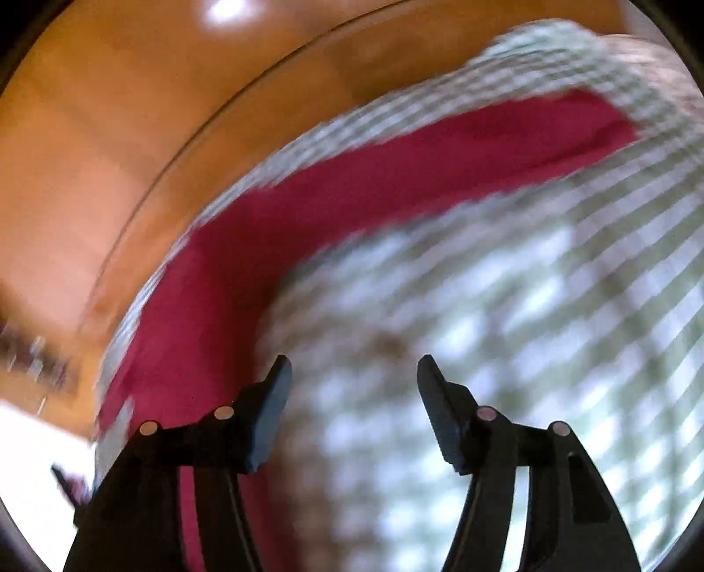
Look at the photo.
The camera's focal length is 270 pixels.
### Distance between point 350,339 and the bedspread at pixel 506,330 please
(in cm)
10.1

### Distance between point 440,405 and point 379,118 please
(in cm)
34.6

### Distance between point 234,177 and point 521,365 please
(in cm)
54.0

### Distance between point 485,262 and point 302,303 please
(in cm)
14.5

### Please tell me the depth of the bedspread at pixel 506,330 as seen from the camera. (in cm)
13.4

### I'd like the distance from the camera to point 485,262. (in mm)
159

